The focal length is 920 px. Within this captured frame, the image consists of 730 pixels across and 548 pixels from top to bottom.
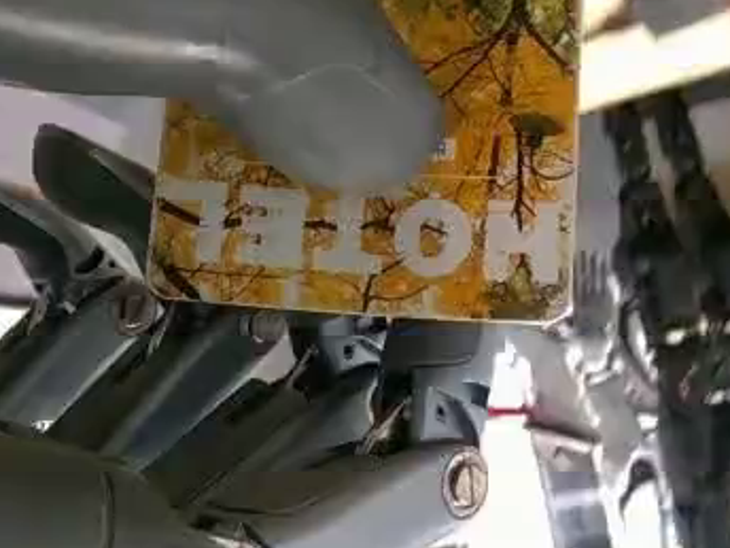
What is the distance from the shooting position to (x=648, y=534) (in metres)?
1.950

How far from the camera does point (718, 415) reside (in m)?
2.049

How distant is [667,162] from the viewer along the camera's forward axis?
225.4cm

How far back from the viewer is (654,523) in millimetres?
1948

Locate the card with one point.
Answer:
[497, 35]
